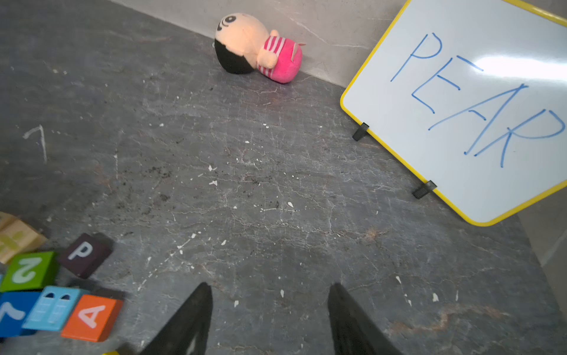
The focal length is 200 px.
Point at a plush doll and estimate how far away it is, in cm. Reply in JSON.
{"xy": [249, 48], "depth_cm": 37.1}
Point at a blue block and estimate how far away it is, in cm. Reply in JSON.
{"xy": [50, 313], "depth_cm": 16.6}
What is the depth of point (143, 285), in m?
0.202
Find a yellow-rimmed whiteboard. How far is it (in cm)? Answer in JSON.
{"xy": [455, 91], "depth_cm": 28.4}
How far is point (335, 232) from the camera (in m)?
0.268
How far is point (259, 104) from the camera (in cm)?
38.3
